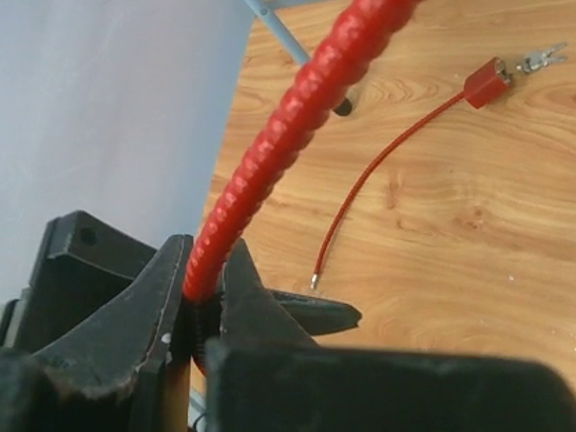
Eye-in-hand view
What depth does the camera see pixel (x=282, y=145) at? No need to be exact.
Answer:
Approximately 73 mm.
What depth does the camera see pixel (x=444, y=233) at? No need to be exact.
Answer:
Approximately 512 mm.
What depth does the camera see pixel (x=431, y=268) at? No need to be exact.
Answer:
Approximately 514 mm.
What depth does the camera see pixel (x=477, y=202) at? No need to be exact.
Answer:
Approximately 494 mm.
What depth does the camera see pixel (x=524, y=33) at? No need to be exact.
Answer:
Approximately 490 mm.
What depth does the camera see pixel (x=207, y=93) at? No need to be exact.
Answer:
Approximately 840 mm.
